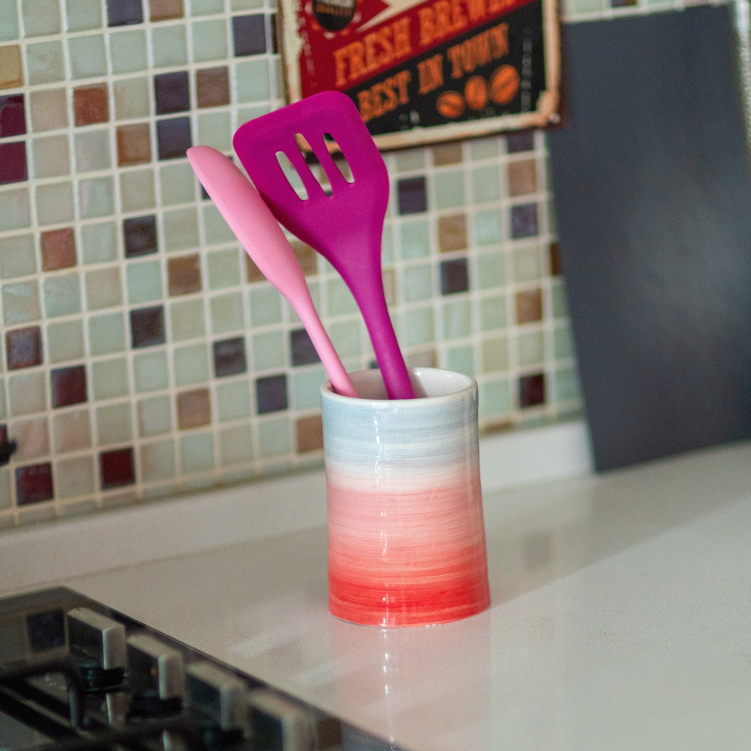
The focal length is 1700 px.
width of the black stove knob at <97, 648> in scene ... 3.3 centimetres
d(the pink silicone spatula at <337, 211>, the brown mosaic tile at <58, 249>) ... 20.7 centimetres
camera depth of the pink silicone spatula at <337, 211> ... 103.0 centimetres
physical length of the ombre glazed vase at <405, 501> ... 15.0 centimetres
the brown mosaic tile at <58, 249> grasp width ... 2.3 centimetres
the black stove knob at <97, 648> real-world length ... 5.2 centimetres
